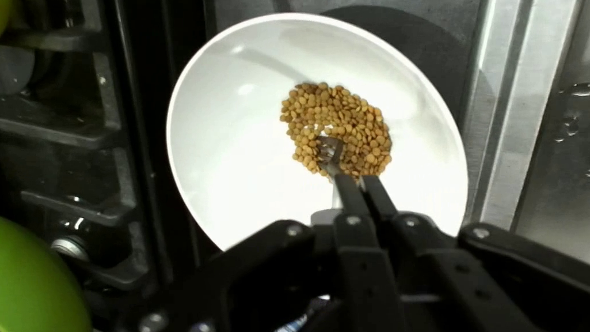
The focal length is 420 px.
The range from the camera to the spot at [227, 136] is 28.1 centimeters.
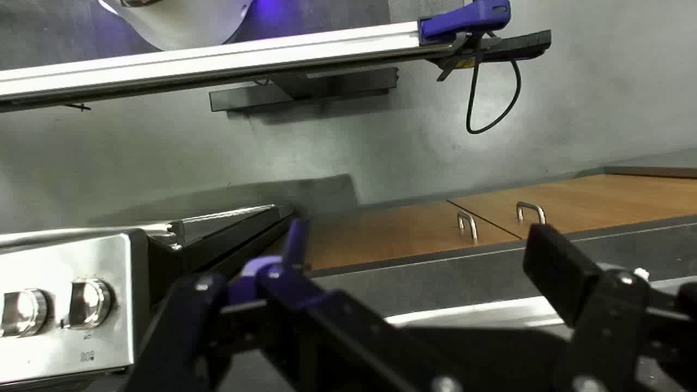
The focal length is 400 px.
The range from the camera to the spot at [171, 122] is 114.8 centimeters.
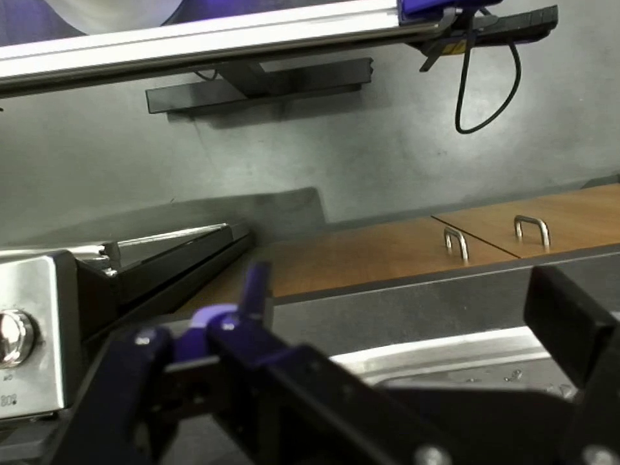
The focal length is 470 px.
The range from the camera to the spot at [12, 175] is 117.2 centimeters.
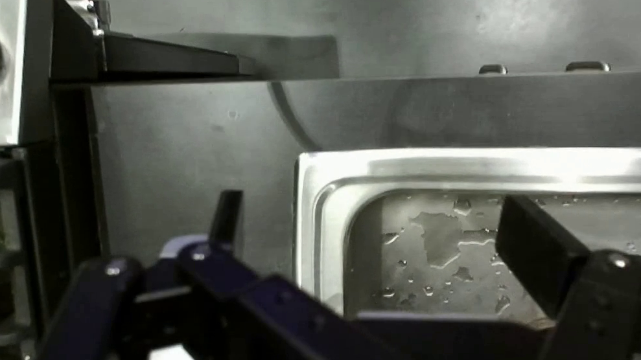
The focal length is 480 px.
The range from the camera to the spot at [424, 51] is 103.1 centimeters.
